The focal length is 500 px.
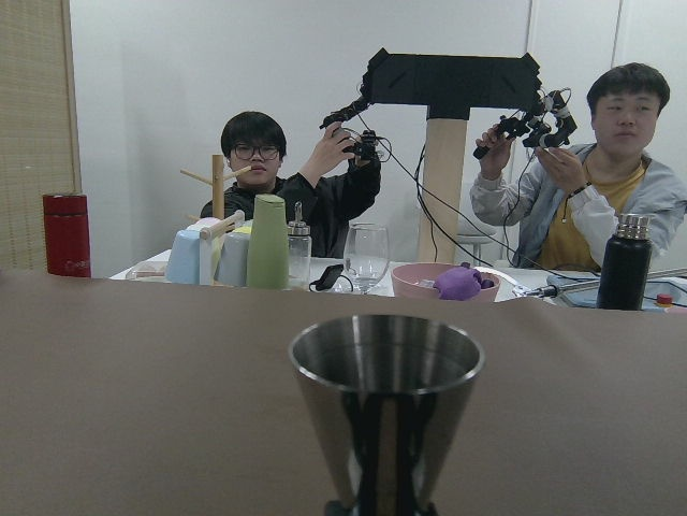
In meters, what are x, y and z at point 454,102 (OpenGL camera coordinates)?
(0.276, 0.395, -1.246)

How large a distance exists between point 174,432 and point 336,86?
234.6 cm

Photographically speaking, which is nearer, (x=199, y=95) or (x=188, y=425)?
(x=188, y=425)

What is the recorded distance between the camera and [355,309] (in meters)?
0.681

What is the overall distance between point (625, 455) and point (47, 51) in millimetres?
1934

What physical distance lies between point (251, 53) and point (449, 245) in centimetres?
168.8

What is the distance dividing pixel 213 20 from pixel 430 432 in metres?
2.701

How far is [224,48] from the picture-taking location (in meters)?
2.470

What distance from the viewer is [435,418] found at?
122 mm

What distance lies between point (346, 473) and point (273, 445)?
0.858 ft

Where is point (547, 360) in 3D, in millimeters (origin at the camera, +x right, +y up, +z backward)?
(222, -108, -543)

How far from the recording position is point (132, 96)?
8.311 ft

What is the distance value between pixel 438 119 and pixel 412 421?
1227mm

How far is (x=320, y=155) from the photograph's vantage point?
1.415 meters

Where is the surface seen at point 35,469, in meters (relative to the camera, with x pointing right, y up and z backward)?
(-0.206, -0.139, -0.332)

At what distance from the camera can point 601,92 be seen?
4.908 feet

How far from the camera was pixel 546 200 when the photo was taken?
169.3cm

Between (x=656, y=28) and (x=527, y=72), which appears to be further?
(x=656, y=28)

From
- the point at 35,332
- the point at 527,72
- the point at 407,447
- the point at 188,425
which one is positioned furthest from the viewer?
the point at 527,72

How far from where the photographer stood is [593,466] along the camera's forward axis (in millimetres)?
363

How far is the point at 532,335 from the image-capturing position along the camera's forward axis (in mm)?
613

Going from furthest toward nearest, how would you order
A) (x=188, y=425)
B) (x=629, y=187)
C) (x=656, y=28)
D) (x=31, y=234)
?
(x=656, y=28) > (x=31, y=234) > (x=629, y=187) > (x=188, y=425)
